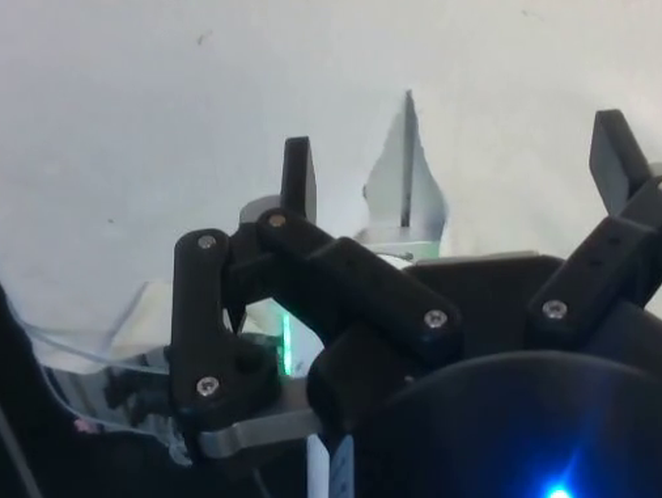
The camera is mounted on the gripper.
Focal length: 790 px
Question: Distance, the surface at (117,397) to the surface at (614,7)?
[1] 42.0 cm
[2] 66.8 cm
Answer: [2] 66.8 cm

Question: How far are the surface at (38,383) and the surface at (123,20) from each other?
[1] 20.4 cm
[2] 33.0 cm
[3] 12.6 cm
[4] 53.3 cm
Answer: [4] 53.3 cm

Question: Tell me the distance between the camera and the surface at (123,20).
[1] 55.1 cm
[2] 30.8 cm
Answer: [1] 55.1 cm

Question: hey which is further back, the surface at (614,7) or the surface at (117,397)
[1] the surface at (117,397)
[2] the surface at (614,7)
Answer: [1] the surface at (117,397)

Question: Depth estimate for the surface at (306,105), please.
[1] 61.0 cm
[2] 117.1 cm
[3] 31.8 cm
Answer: [1] 61.0 cm

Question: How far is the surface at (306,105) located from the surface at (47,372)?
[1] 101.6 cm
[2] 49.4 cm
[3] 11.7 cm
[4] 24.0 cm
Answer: [2] 49.4 cm

